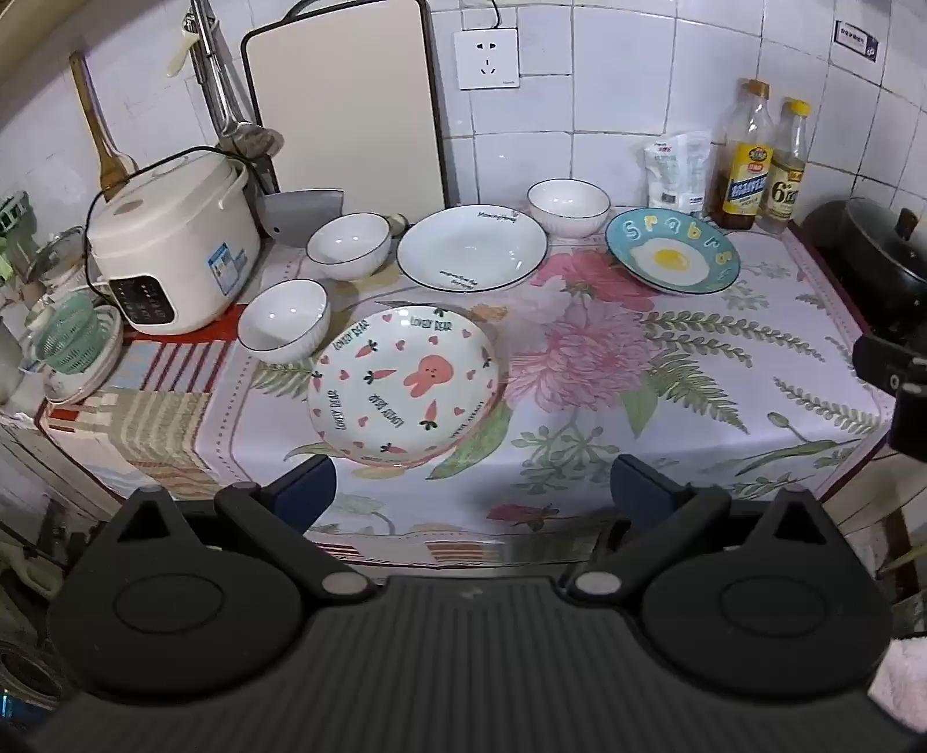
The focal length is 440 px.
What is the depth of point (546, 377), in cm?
49.1
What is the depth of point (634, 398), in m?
0.461
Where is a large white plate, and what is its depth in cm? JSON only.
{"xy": [481, 247], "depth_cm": 64.6}
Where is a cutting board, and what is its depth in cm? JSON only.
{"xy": [339, 79], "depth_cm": 49.8}
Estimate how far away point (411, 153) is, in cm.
58.3
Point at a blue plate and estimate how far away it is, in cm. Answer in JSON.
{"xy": [674, 252], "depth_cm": 59.2}
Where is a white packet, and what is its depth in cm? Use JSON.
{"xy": [677, 160], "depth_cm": 56.4}
